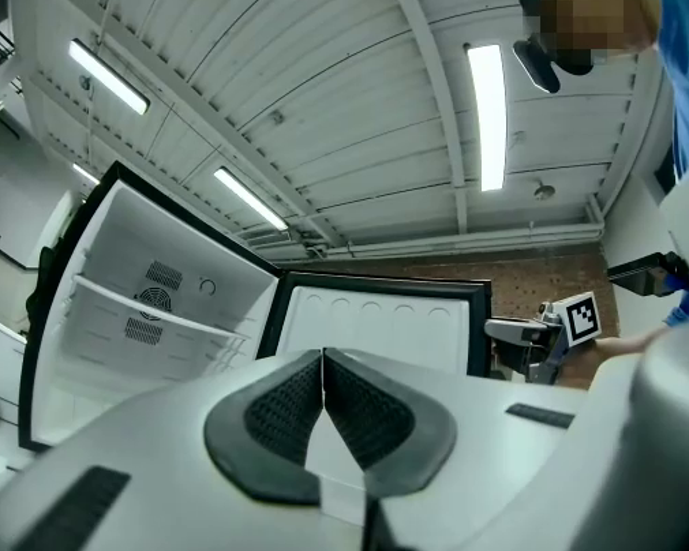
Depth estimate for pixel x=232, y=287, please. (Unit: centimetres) Looks like 51.8 centimetres.
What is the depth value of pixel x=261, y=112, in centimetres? It's about 149.8 centimetres away.
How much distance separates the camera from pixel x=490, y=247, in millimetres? Estimated at 2467 millimetres.
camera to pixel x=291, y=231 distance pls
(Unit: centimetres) That's 335.6 centimetres.
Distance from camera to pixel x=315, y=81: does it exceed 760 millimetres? Yes
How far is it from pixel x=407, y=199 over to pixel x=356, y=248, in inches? Around 39.7 inches, point to point.
